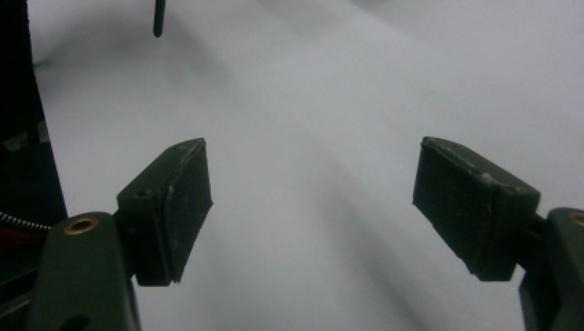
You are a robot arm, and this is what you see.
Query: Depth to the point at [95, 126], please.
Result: Roughly 9.5 in
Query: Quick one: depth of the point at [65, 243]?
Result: Roughly 2.4 in
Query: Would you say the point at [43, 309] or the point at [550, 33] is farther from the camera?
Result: The point at [550, 33]
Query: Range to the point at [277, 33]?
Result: Roughly 9.7 in
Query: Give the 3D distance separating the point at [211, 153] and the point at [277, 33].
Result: Roughly 4.7 in
